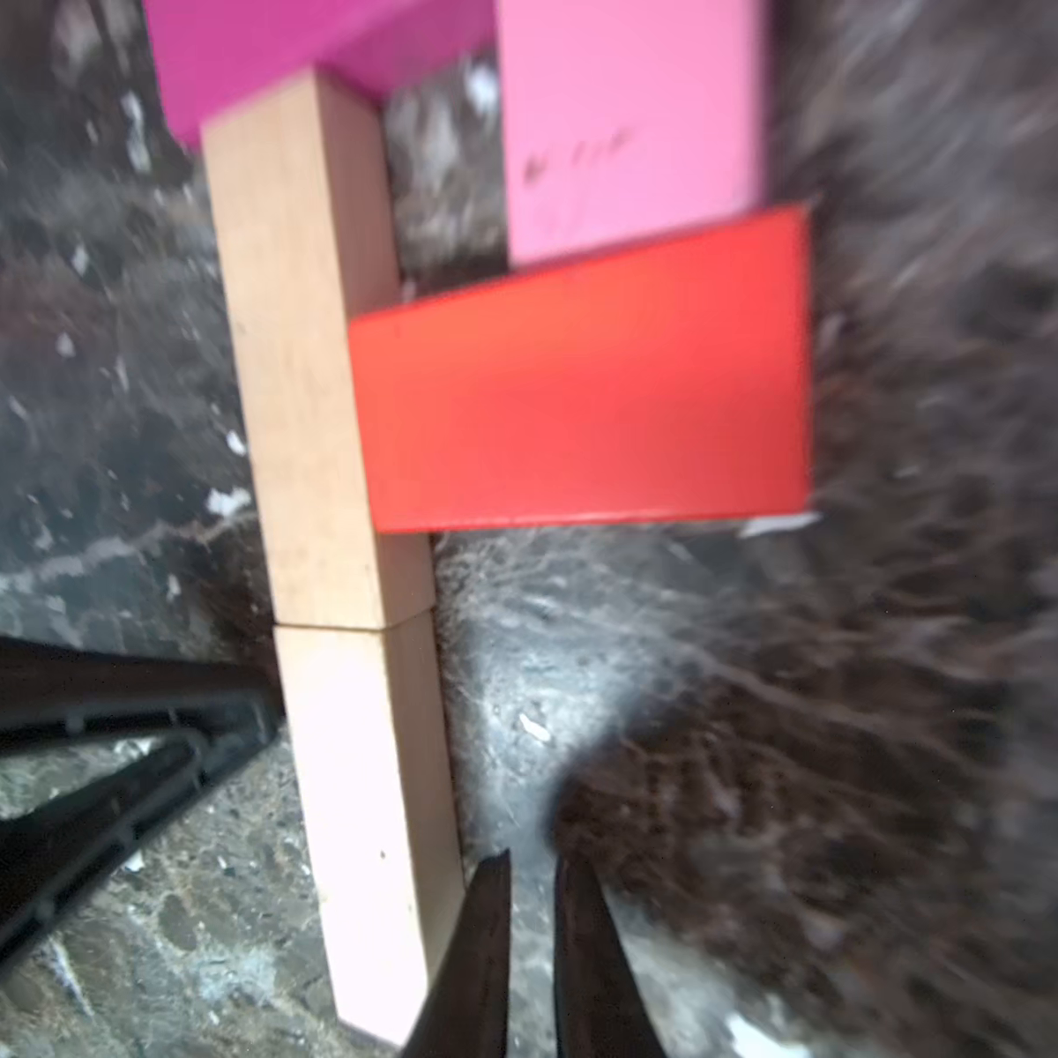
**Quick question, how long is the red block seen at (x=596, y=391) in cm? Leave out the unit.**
6.0

